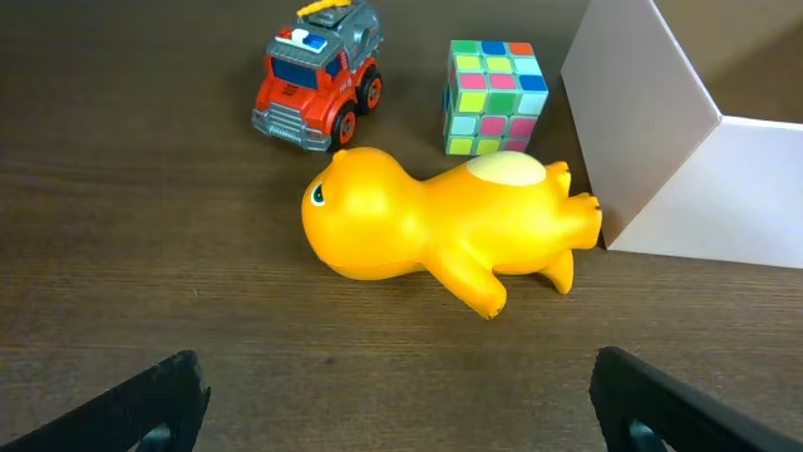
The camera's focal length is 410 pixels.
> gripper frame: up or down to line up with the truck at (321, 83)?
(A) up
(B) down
A
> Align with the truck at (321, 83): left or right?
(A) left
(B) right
A
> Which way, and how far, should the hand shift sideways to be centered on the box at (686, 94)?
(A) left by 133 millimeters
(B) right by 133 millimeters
B
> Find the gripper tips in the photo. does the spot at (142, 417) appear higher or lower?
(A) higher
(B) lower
B
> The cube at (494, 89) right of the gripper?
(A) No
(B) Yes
B
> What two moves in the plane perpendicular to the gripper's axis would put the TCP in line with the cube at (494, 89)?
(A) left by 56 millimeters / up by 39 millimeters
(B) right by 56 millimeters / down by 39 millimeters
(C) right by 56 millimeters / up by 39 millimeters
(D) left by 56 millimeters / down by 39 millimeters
C
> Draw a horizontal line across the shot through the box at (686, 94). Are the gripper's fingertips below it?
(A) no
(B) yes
B
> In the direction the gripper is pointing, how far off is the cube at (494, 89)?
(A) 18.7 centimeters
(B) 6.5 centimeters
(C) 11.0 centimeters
A
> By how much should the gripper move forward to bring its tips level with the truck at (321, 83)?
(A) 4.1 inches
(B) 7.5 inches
B
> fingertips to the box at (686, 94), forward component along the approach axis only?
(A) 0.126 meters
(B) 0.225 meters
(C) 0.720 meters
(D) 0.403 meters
A
